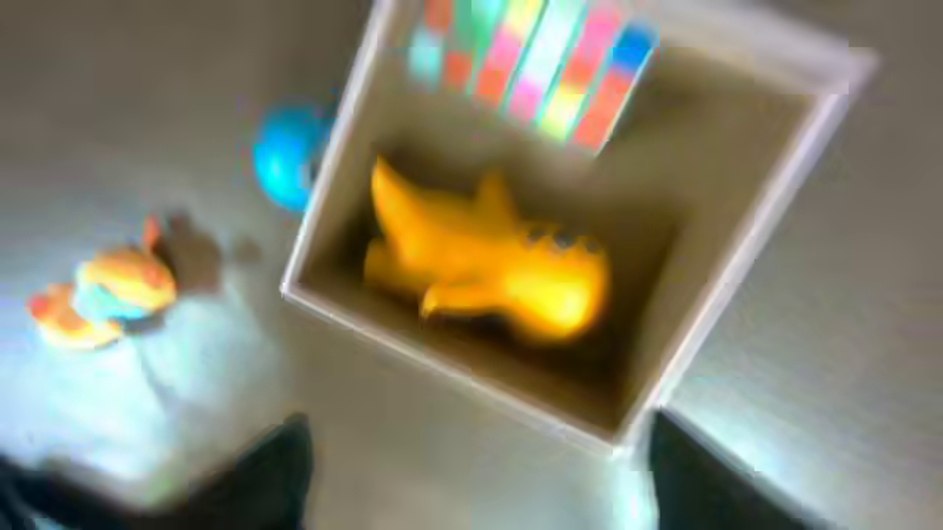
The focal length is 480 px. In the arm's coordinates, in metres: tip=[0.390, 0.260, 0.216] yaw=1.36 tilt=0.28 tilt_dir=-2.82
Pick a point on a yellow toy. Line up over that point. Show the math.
Yellow toy: pixel (486, 258)
Going straight down, the gripper lands at: (513, 275)
Error right in the image ≈ -0.014 m
Error up in the image ≈ 0.008 m
Image right, in the arm's axes = (cos(yaw), sin(yaw)) = (cos(1.36), sin(1.36)) = (0.209, 0.978)
Image up, in the arm's axes = (-sin(yaw), cos(yaw)) = (-0.978, 0.209)
Move = error right × image right + error up × image up = -0.014 × (0.209, 0.978) + 0.008 × (-0.978, 0.209) = (-0.011, -0.012) m
Target = tip + move = (0.390, 0.260) + (-0.011, -0.012) = (0.379, 0.248) m
Distance to move = √((-0.011)² + (-0.012)²) = 0.016 m
Lined up to begin with (within 0.02 m)? 0.016 < 0.02, so yes
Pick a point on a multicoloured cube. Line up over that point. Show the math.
Multicoloured cube: pixel (531, 52)
Going straight down, the gripper lands at: (513, 275)
Error right in the image ≈ 0.006 m
Error up in the image ≈ 0.111 m
Image right, in the arm's axes = (cos(yaw), sin(yaw)) = (cos(1.36), sin(1.36)) = (0.209, 0.978)
Image up, in the arm's axes = (-sin(yaw), cos(yaw)) = (-0.978, 0.209)
Move = error right × image right + error up × image up = 0.006 × (0.209, 0.978) + 0.111 × (-0.978, 0.209) = (-0.107, 0.029) m
Target = tip + move = (0.390, 0.260) + (-0.107, 0.029) = (0.283, 0.289) m
Distance to move = √((-0.107)² + 0.029²) = 0.111 m
Lined up to begin with (within 0.02 m)? 0.111 ≥ 0.02, so no
